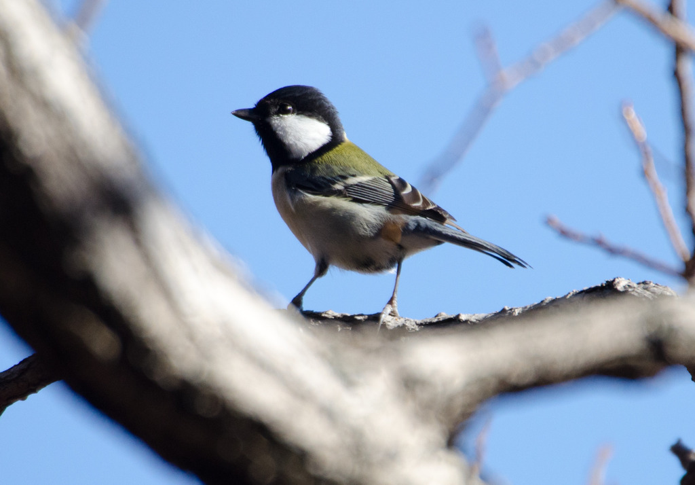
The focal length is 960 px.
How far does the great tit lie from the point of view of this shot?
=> about 38.6 cm
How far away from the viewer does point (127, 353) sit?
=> about 18.1 cm
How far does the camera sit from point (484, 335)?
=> about 20.8 cm
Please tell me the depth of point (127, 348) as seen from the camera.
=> about 18.1 cm
